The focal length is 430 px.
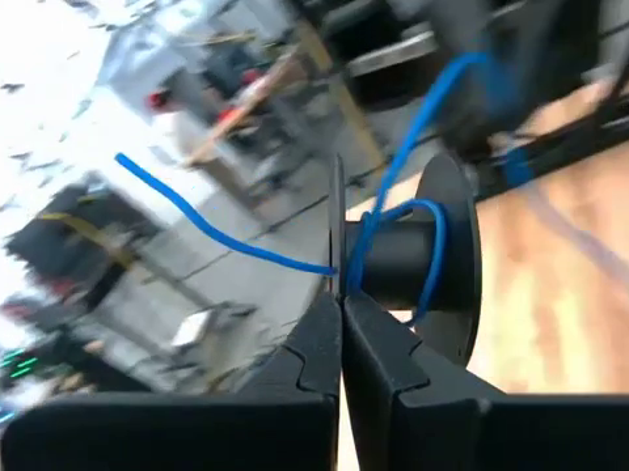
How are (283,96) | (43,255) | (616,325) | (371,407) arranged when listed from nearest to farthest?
(371,407) → (616,325) → (43,255) → (283,96)

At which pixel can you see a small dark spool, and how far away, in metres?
(399,262), 0.144 metres

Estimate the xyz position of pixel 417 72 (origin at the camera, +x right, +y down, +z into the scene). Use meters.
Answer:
(0.058, -0.092, 0.242)

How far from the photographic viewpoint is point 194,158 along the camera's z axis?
3.432 meters

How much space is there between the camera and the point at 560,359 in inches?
16.65

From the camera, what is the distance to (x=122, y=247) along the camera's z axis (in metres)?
2.570

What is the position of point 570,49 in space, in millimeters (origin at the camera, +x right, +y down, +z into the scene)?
(109, -80, 184)

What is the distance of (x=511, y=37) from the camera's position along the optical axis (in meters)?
0.191

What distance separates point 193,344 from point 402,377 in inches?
120.48

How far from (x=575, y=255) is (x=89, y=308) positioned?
2.649 m

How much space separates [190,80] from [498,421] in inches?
153.50

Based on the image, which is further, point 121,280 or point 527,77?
point 121,280

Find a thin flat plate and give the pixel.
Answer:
(340,242)

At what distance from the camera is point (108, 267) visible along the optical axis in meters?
2.518

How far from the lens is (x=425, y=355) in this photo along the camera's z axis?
0.070m

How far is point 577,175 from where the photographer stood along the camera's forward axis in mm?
570

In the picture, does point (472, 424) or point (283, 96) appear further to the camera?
point (283, 96)

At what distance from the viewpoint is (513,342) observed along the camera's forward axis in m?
0.473

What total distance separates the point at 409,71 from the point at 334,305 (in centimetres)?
19.1
